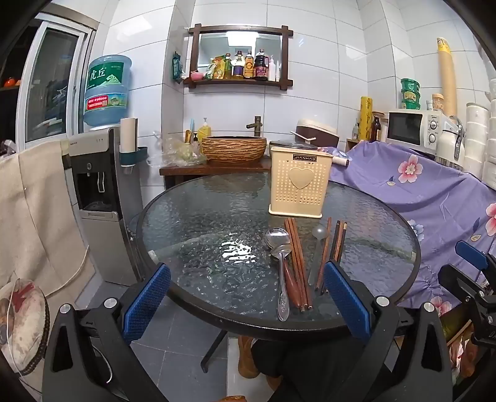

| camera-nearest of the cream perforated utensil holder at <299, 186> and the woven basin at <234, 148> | the cream perforated utensil holder |
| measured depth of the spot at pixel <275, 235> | 33.2cm |
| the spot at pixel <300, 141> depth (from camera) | 110.4cm |
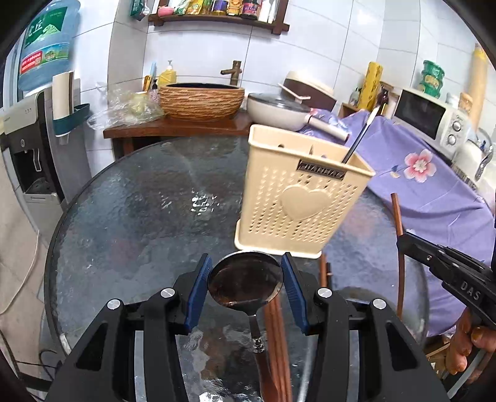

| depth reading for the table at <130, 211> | 28.6cm |
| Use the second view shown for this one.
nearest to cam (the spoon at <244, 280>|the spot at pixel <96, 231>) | the spoon at <244, 280> |
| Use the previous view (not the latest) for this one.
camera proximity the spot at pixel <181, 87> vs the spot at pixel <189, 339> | the spot at pixel <189, 339> |
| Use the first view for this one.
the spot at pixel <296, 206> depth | 44.7cm |
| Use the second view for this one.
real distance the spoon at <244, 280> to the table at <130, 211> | 26.6cm |
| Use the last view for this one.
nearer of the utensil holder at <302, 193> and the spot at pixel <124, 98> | the utensil holder at <302, 193> |
